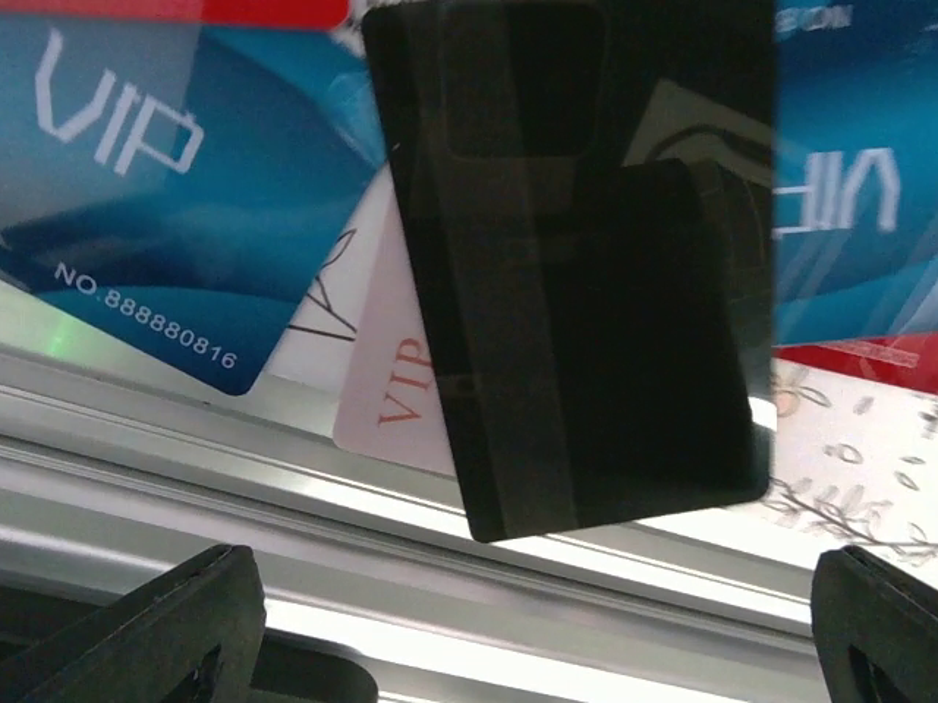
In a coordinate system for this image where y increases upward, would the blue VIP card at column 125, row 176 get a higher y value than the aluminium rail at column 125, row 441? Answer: yes
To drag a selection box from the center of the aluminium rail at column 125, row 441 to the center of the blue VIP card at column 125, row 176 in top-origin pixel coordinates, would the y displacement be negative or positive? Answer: negative
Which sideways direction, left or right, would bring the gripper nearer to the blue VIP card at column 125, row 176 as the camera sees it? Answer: left
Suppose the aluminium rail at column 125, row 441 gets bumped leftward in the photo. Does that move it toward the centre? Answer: no
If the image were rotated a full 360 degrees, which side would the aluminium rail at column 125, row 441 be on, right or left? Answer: left
